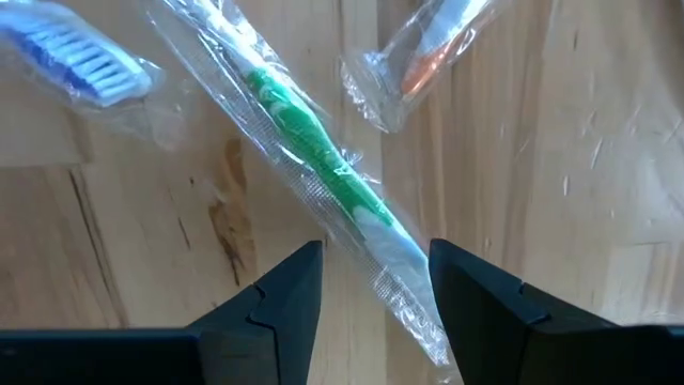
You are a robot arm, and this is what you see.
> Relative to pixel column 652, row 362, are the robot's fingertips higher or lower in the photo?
The robot's fingertips are higher in the photo.
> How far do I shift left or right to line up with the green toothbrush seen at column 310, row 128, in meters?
The left-right offset of the green toothbrush seen at column 310, row 128 with respect to the end effector is 0.022m to the left.
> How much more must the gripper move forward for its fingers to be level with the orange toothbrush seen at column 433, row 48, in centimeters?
The gripper's remaining advance to be level with the orange toothbrush seen at column 433, row 48 is 1.6cm.
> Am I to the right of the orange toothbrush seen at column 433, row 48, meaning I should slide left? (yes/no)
No
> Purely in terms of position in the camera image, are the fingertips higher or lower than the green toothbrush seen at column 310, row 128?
In the camera image, the fingertips appear lower than the green toothbrush seen at column 310, row 128.
